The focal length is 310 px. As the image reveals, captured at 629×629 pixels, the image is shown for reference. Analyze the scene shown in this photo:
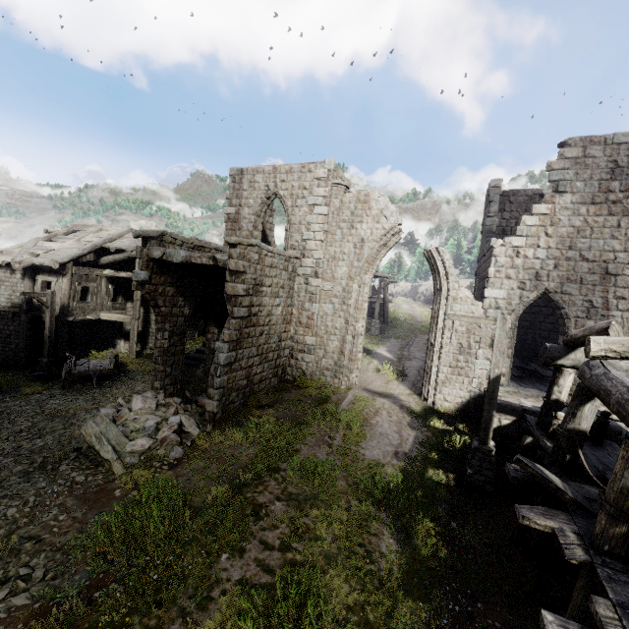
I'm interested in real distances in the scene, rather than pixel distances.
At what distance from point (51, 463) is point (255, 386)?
6719 millimetres

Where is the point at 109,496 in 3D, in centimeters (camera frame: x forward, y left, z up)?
(761, 496, -441)

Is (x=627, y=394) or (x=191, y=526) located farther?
(x=191, y=526)

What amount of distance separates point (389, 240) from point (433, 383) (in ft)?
21.7

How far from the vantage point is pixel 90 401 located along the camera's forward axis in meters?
12.9

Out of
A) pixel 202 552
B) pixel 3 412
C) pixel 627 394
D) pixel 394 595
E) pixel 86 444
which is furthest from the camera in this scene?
pixel 3 412

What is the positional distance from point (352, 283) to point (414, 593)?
443 inches

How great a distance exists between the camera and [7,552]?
19.7ft

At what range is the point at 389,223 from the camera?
14.2m

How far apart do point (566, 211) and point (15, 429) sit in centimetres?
2085

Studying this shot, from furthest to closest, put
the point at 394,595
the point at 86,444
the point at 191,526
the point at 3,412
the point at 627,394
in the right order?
the point at 3,412, the point at 86,444, the point at 191,526, the point at 394,595, the point at 627,394

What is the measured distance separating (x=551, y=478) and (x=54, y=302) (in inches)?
836

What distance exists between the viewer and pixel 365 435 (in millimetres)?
10719

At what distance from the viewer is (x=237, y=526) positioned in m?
6.86

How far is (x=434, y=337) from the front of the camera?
13547mm

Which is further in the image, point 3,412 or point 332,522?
point 3,412

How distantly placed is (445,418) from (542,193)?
9.45m

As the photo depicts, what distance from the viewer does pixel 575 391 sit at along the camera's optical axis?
20.0ft

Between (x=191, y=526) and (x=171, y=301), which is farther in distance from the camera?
(x=171, y=301)

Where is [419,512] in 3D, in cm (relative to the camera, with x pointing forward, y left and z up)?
(757, -252, -477)

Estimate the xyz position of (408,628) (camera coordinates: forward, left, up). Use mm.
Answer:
(5152, -1538, -5144)

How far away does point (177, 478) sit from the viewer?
8.40m

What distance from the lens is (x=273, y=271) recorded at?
13562mm
